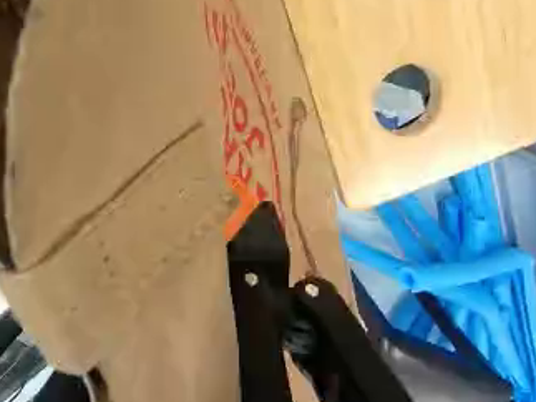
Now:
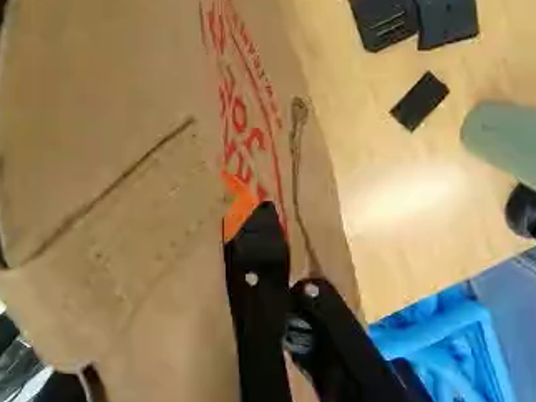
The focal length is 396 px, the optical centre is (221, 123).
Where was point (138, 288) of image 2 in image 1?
moved
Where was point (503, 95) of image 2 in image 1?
out of view
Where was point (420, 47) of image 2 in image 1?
out of view
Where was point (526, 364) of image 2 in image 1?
out of view
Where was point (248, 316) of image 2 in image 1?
on the gripper
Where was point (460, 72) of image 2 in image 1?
out of view
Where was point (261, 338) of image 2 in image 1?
on the gripper
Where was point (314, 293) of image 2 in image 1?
on the gripper
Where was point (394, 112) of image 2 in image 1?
out of view
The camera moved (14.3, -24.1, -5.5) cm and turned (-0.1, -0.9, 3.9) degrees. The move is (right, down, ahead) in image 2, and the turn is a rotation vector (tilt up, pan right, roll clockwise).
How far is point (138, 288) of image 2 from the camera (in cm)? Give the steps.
Match in image 1: it moved, so can't triangulate
Depth: about 7.4 cm
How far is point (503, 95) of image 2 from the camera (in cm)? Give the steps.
Match in image 1: out of view, so can't triangulate
Depth: about 45.2 cm
